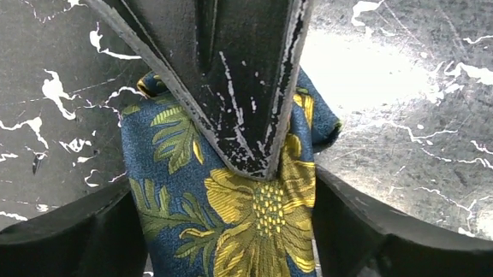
* **measured fingertip distance to the fabric @ (x=228, y=235) (cm):** 5.8
